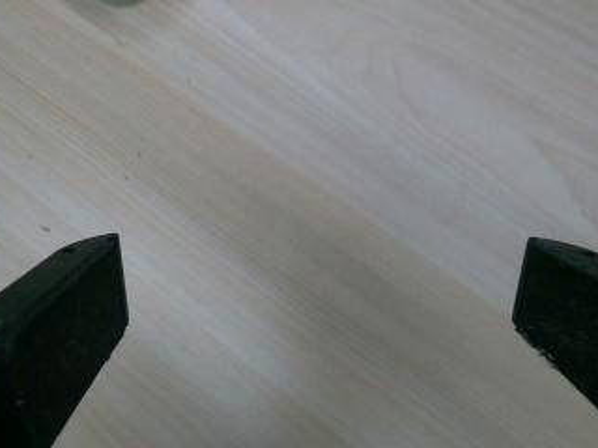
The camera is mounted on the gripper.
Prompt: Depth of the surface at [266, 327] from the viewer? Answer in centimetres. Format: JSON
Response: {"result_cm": 17.4}

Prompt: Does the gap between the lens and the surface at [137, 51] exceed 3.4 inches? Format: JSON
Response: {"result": true}

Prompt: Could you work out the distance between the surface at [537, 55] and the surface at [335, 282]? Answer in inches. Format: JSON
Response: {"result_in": 5.3}

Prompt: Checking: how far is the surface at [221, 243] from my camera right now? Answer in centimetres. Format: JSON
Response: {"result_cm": 18.0}

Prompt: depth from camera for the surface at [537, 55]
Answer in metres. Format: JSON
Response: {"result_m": 0.182}

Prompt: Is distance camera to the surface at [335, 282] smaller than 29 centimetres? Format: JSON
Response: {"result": true}

